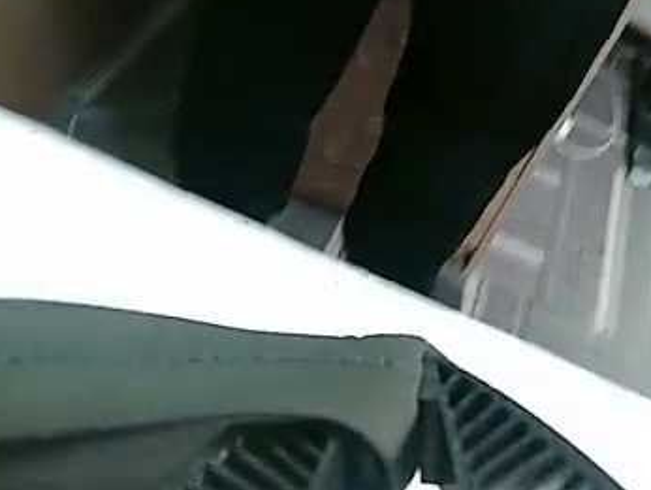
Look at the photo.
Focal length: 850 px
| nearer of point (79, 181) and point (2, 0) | point (79, 181) |
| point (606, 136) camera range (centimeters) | 171 |
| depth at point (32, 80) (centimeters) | 149 |
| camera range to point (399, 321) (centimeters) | 42 |
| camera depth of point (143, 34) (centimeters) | 169 |
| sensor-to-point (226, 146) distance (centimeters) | 101 |
